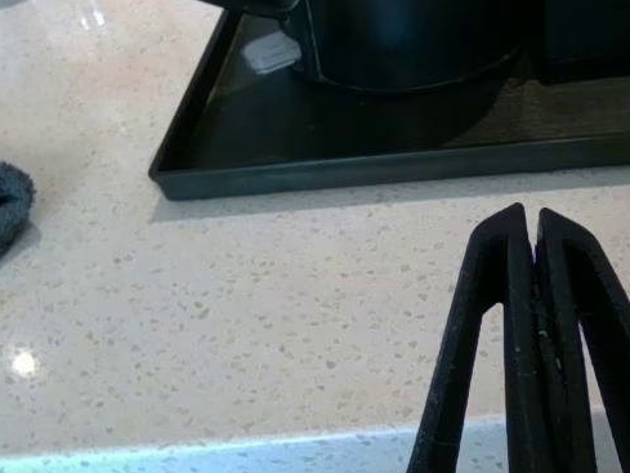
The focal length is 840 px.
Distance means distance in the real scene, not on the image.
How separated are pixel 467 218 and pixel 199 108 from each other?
0.17m

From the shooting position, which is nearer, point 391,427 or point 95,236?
point 391,427

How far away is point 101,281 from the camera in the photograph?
377mm

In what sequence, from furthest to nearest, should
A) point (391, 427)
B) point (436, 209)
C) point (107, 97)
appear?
point (107, 97)
point (436, 209)
point (391, 427)

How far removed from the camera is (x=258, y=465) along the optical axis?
30.0cm

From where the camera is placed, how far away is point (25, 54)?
1.859ft

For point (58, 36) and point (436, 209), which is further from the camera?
point (58, 36)

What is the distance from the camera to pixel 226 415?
0.998ft

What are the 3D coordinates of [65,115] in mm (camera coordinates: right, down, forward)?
(-134, -66, 496)

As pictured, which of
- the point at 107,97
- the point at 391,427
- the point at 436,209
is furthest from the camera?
the point at 107,97

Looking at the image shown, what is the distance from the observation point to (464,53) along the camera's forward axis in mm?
431

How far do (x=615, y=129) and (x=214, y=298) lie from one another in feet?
0.65

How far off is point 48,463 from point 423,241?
16.4 centimetres

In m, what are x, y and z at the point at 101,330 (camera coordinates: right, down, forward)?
(-0.084, 0.038, 0.353)

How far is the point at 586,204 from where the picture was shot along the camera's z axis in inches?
13.67

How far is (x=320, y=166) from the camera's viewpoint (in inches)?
15.02

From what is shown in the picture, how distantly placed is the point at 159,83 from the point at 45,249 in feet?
0.47

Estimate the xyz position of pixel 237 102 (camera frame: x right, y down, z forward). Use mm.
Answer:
(-39, -70, 464)

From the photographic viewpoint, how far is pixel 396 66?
1.411 ft

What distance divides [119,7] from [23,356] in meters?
0.32

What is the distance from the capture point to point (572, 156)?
0.36 metres

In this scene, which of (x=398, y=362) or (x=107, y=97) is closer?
(x=398, y=362)

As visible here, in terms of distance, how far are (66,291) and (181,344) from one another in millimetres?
69
